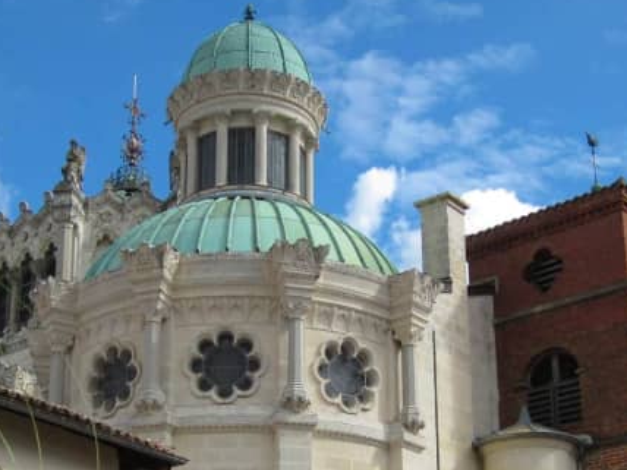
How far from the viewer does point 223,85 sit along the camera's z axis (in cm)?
3877

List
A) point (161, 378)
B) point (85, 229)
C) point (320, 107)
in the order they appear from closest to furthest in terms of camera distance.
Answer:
point (161, 378) < point (320, 107) < point (85, 229)

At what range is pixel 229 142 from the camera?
38.6 meters

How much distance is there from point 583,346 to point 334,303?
6967 millimetres

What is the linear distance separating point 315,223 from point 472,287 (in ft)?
16.4

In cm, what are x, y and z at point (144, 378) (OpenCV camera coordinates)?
(-378, 321, 3100)

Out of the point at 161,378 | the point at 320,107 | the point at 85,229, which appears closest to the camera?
the point at 161,378

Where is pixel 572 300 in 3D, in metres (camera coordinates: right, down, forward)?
(6.60, 1.68, 35.06)

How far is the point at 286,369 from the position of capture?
30.8 m

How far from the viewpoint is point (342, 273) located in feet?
105

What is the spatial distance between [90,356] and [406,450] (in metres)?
7.82

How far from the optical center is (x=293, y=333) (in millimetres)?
31011

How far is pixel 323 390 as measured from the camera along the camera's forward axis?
102 ft

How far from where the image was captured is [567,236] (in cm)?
3594

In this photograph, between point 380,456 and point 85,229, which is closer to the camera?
point 380,456

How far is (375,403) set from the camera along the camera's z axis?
31.6 metres

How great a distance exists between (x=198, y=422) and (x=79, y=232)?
135 ft

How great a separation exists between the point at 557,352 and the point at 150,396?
10843 mm

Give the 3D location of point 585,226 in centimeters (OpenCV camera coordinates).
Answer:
(705, -23, 3568)

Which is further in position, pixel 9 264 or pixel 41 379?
pixel 9 264

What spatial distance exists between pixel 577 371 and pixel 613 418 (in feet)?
5.41

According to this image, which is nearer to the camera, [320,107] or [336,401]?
[336,401]

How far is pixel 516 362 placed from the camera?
35.6 metres
